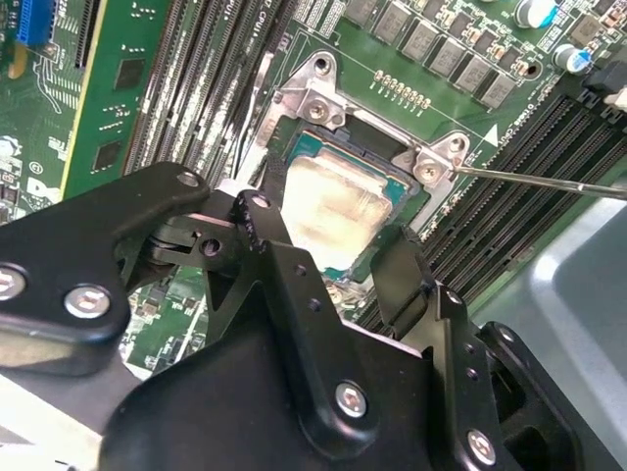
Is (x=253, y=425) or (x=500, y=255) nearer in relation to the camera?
(x=253, y=425)

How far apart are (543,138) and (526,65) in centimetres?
2.8

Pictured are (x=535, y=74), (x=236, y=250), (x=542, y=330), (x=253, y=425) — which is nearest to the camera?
(x=253, y=425)

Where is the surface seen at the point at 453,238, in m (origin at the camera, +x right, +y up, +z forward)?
(0.059, -0.002, 0.162)

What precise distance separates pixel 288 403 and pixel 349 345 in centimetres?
1.6

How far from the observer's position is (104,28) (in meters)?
0.096

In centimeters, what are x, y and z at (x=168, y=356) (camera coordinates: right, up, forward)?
(-7.9, -6.8, 21.3)

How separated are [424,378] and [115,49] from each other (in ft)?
0.376

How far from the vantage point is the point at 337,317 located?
7.8cm

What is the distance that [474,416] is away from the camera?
2.86 inches

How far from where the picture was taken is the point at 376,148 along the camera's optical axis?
0.144 m

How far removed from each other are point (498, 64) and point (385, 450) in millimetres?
120

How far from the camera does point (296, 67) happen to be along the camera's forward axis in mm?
129

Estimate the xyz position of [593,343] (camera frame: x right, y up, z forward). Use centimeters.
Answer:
(9.8, -3.8, 13.4)

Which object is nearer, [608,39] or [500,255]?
[608,39]

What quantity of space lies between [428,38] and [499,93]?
0.099 feet

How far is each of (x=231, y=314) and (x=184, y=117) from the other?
0.078 meters

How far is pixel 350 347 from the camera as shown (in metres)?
0.072

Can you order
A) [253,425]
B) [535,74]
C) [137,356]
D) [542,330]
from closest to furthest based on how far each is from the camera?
[253,425], [535,74], [542,330], [137,356]

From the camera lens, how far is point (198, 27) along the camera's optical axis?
0.400ft

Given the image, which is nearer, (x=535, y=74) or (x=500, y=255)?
(x=535, y=74)

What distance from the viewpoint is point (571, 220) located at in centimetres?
15.6

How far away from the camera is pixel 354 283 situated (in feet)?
0.576
